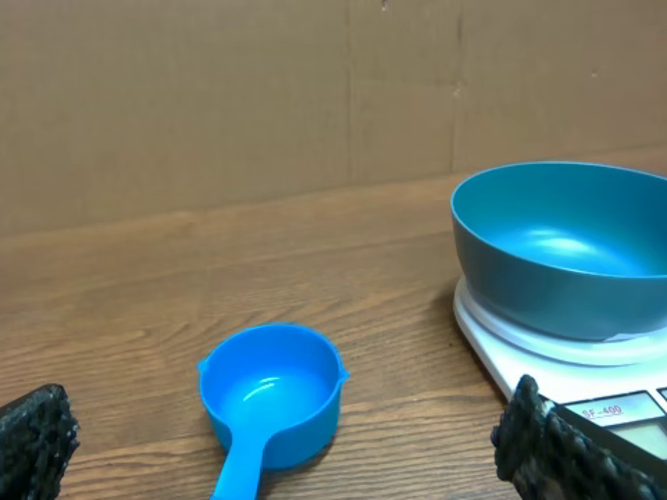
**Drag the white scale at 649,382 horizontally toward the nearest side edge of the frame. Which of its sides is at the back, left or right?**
Left

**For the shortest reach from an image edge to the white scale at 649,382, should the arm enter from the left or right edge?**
Right

